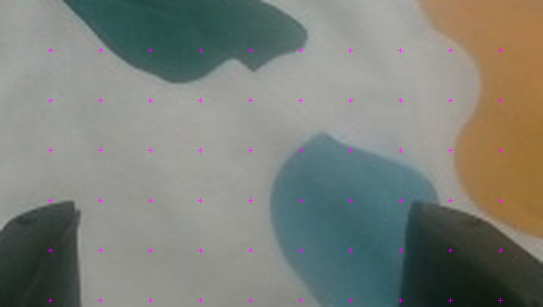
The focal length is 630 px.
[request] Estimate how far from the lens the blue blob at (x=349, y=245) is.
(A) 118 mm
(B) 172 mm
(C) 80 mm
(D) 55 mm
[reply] B
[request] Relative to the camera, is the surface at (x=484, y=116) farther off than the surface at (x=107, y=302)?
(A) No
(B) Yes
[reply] B
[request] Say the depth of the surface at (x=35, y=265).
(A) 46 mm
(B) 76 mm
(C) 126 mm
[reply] B
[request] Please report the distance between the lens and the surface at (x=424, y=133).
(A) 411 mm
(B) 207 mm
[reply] B
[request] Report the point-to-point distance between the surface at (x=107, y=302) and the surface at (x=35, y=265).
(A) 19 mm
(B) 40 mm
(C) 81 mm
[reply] C
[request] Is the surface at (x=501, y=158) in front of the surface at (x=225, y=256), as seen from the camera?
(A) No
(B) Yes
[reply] A
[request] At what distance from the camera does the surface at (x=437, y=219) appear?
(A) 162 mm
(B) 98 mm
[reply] B
